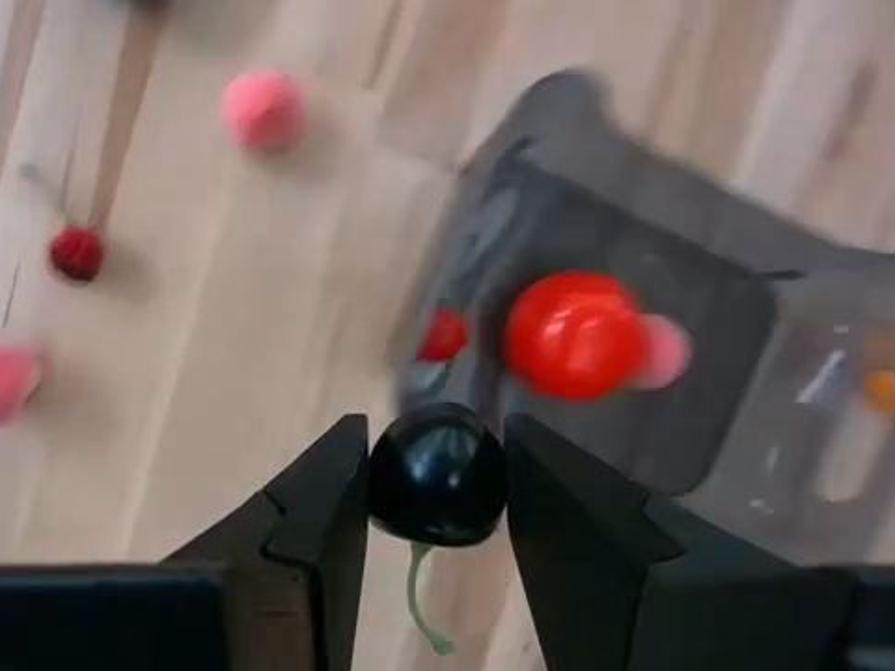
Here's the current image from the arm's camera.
Between the dark berry and the red ball, the object deeper in the scene is the red ball.
The red ball at (x=573, y=334) and the dark berry at (x=439, y=474) sit about 15.7 cm from each other.
The breadth of the red ball is about 5.9 cm.
